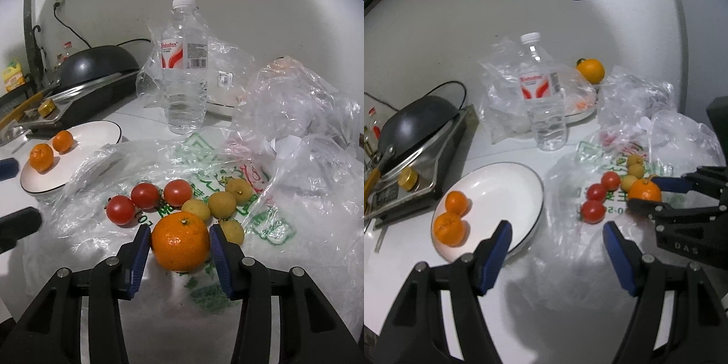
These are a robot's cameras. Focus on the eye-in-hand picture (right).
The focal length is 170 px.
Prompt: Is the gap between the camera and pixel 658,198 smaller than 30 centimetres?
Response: Yes

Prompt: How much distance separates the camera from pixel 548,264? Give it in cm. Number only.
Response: 17.0

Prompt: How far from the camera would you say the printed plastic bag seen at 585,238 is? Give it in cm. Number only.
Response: 18.5

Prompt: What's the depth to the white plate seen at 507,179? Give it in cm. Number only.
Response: 26.8

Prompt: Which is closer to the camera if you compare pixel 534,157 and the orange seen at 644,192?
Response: orange seen at 644,192

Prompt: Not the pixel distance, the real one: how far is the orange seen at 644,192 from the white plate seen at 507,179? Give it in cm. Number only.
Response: 19.8

